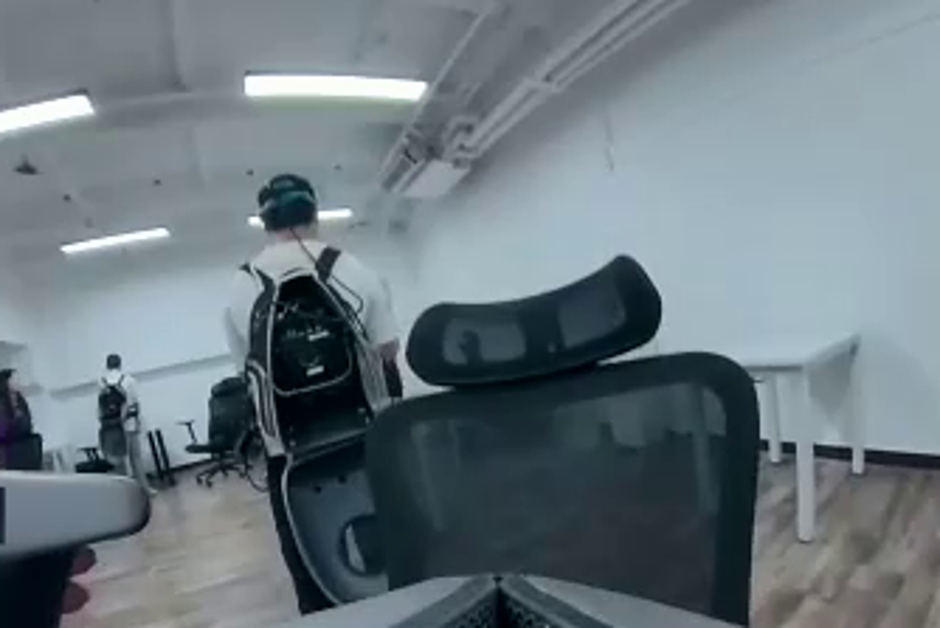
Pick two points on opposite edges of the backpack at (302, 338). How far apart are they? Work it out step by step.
True size ≈ 45.4 cm
Endpoints: (284, 271), (331, 437)
Size in pixels = √((331 - 284)² + (437 - 271)²) = 173 px
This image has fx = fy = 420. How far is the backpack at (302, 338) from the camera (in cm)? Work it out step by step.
Depth = focal length × true size / size in pixels = 420 × 45.4 / 173 = 110.2 cm
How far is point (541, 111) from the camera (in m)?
3.506
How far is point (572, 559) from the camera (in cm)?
48.6
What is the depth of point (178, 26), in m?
2.079
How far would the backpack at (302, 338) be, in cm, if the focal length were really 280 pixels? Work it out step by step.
Depth = focal length × true size / size in pixels = 280 × 45.4 / 173 = 73.5 cm
